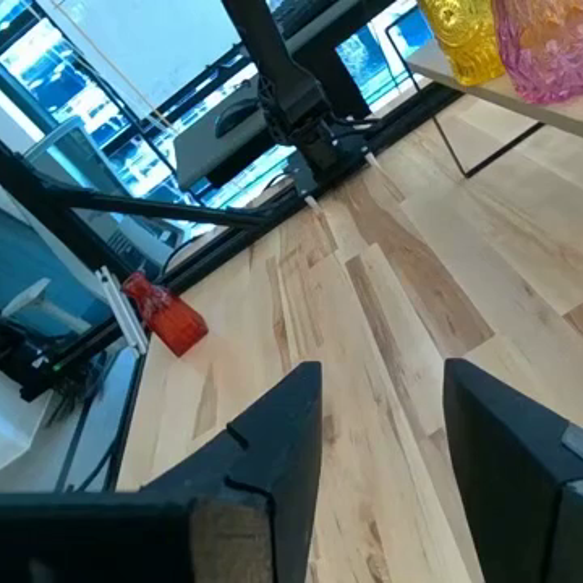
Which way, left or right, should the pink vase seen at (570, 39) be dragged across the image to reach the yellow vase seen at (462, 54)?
left

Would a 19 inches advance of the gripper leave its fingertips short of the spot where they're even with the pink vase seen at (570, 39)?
no

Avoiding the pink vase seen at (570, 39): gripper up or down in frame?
down

